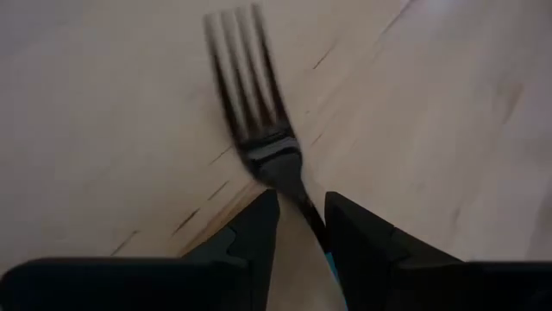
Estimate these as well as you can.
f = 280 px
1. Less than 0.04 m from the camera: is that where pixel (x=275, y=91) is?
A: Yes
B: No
B
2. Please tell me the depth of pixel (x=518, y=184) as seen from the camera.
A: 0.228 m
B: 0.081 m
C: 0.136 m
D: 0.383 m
C
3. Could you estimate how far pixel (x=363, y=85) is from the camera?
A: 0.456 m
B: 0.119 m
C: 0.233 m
B
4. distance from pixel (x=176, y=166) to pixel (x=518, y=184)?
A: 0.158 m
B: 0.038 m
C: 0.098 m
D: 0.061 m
A
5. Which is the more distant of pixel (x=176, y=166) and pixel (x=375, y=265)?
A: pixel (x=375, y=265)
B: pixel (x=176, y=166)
B
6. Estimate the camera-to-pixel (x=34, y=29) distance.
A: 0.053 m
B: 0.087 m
B
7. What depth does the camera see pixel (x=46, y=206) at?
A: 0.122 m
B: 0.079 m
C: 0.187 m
B
